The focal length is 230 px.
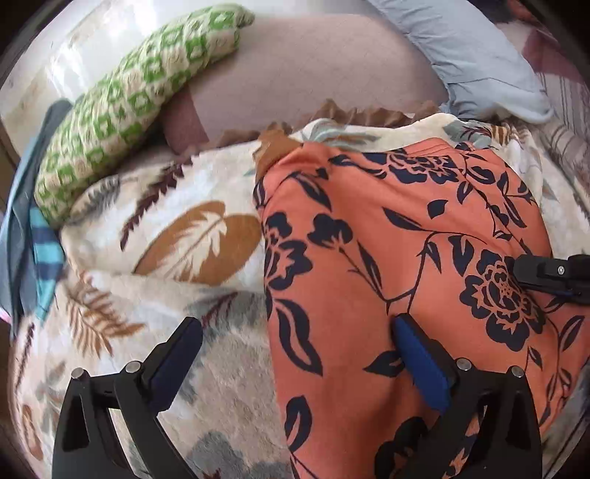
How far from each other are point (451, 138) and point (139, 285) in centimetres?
38.0

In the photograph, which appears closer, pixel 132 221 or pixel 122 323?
pixel 122 323

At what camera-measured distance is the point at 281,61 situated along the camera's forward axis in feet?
0.911

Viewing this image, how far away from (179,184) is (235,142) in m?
0.100

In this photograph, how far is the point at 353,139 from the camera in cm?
23.6

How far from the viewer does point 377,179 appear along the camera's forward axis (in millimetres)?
173

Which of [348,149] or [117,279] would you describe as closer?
[117,279]

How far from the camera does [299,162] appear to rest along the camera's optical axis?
0.174 m

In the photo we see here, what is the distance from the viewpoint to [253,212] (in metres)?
0.211

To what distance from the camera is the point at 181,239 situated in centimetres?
21.0

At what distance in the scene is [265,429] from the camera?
0.106 meters

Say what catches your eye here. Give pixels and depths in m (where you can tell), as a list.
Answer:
- orange floral garment [387, 258]
- leaf-patterned fleece blanket [177, 265]: 0.192 m

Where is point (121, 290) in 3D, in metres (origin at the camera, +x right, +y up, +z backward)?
(-0.165, -0.038, -0.167)

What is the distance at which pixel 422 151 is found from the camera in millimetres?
188

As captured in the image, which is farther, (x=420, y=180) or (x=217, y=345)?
(x=420, y=180)

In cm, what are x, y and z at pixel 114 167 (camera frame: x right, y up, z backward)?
(-35.2, 16.3, -31.4)

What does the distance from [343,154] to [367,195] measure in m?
0.052

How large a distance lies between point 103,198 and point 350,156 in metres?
0.378
